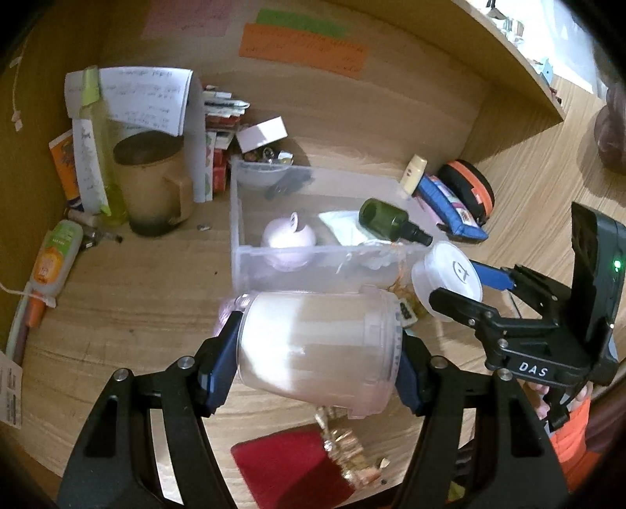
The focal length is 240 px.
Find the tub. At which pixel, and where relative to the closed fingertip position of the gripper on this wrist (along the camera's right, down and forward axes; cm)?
(446, 274), offset (10.1, -1.9, 3.2)

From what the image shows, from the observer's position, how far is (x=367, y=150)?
449 mm

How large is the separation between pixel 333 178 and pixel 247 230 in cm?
14.1

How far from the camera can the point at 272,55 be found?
0.928 feet

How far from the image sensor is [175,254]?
24.9cm

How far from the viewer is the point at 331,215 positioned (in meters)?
0.324

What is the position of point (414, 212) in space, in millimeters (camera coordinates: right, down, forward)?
(149, -59, 326)

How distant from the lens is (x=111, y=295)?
7.31 inches

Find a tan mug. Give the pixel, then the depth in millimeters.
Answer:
(156, 184), 208 millimeters

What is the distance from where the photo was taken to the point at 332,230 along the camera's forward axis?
323 millimetres

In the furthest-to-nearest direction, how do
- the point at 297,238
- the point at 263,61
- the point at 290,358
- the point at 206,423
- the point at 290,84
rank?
the point at 290,84 > the point at 263,61 > the point at 297,238 > the point at 206,423 > the point at 290,358

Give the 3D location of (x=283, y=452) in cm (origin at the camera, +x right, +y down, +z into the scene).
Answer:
(-2.1, 14.4, 12.9)

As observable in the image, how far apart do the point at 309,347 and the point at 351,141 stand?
1.408ft

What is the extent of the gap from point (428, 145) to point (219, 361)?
1.825 feet

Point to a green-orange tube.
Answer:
[54,254]

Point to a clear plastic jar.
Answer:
[313, 333]

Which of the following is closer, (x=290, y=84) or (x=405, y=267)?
(x=405, y=267)

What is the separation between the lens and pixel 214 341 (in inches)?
3.50

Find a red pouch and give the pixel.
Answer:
(289, 466)

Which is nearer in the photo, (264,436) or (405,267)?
(264,436)

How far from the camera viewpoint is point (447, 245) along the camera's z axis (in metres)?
0.183
